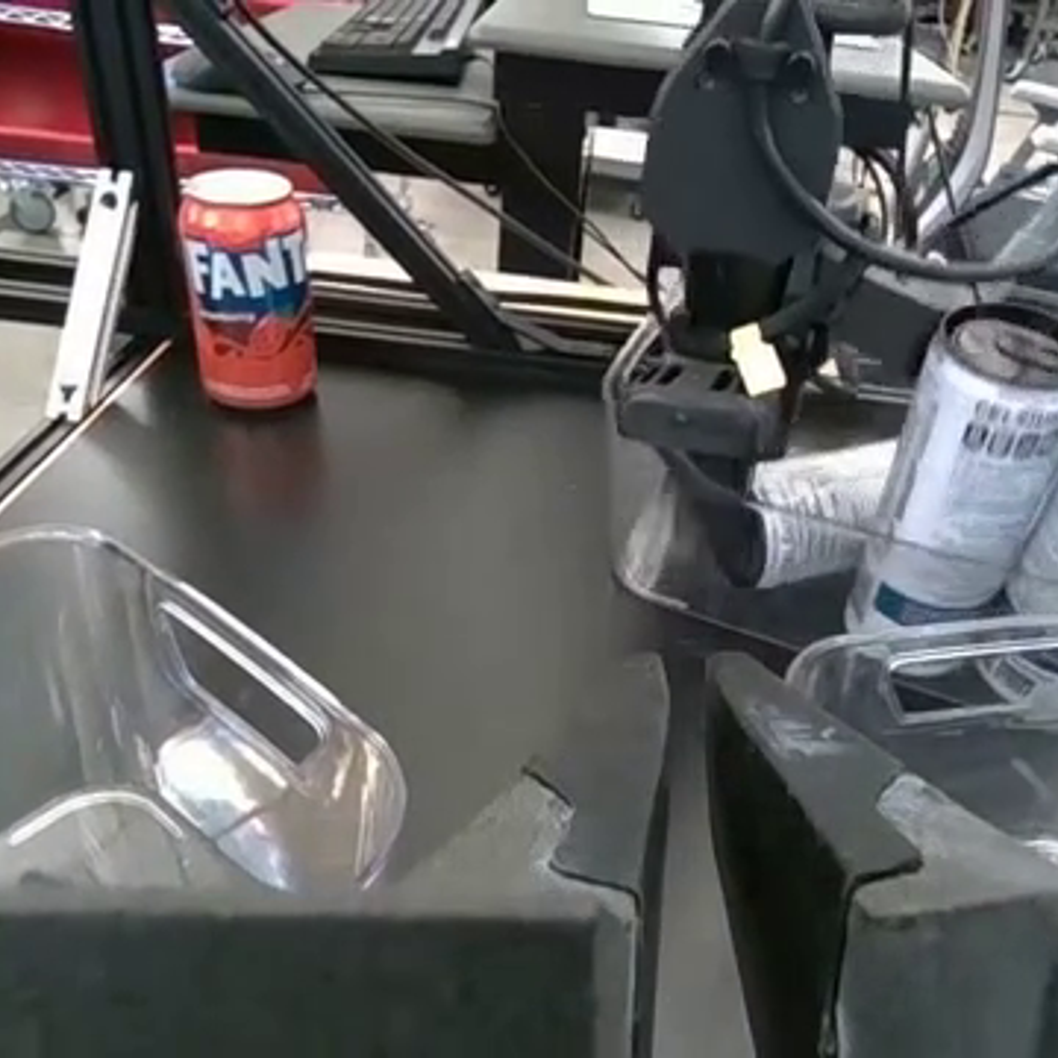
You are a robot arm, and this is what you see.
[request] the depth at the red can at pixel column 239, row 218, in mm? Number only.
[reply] 493
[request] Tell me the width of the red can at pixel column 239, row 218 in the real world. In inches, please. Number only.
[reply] 2.3
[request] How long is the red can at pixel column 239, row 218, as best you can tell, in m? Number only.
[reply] 0.127
